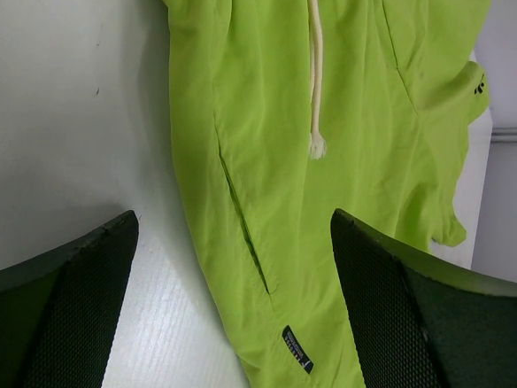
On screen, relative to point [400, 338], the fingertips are higher.
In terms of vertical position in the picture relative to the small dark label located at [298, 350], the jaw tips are further up.
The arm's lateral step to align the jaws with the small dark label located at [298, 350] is 34 millimetres right.
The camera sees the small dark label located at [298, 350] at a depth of 174 millimetres.
